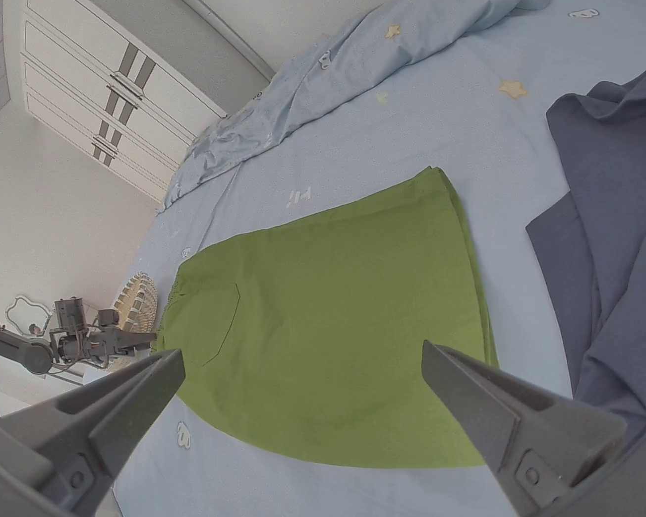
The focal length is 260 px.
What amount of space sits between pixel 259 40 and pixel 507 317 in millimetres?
1744

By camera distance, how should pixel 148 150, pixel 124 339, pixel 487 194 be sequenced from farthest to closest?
1. pixel 148 150
2. pixel 124 339
3. pixel 487 194

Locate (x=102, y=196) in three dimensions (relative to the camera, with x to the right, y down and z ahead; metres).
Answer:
(-2.156, -0.562, 1.935)

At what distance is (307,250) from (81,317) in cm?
44.1

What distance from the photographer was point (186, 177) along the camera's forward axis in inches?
35.68

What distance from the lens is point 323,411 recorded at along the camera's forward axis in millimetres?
201

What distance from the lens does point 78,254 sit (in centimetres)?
197.0

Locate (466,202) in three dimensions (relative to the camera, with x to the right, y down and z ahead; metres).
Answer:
(0.136, -0.049, 0.224)

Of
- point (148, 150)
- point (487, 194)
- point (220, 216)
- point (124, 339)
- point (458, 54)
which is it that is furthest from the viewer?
point (148, 150)

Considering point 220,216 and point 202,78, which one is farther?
point 202,78

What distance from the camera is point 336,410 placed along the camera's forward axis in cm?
19.5

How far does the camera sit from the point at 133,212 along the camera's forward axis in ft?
7.15

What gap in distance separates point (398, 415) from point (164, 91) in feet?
5.26

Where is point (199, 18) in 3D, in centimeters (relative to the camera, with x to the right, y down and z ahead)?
(-70.6, -140.2, 100.6)

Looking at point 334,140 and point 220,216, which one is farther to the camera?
point 220,216

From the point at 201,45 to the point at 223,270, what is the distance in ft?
4.76

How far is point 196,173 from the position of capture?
846 millimetres

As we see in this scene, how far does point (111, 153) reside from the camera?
5.262ft

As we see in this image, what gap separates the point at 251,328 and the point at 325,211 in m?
0.17

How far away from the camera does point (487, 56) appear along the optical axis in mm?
269

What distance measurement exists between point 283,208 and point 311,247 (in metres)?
0.13

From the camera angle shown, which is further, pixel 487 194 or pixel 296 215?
pixel 296 215

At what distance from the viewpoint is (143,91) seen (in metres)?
1.04
